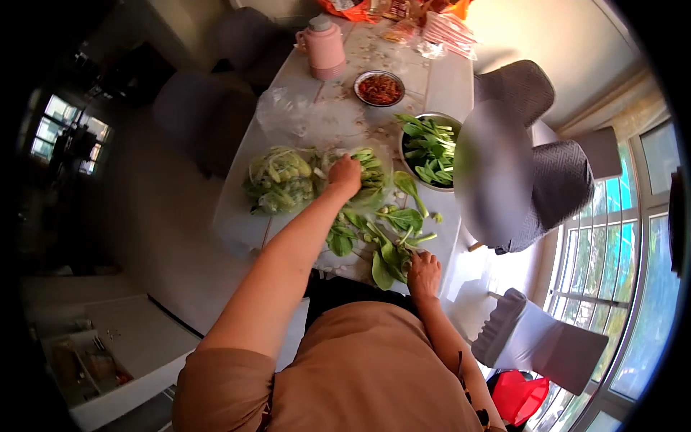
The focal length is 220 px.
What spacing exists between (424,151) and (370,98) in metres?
0.271

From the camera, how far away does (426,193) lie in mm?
645

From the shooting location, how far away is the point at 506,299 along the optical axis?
103.8 centimetres

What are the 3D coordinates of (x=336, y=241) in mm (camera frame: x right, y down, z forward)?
(-32, 57, 628)

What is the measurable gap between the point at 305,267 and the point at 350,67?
2.550 feet

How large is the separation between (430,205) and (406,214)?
86 mm

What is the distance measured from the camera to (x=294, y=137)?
0.667 meters

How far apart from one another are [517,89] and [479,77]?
0.248 m

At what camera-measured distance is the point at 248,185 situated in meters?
0.560

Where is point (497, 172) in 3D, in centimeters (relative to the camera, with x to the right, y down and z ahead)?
(82.2, -26.8, 99.2)

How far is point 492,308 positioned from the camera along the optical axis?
1154mm

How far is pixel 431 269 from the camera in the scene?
0.530 metres

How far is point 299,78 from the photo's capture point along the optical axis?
0.696 meters

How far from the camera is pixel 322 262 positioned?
2.069ft

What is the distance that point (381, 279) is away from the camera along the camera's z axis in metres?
0.592

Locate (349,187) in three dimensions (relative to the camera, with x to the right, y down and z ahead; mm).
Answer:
(3, -75, 483)

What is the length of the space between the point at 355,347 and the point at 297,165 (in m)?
0.452

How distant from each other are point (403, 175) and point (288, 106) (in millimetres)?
426
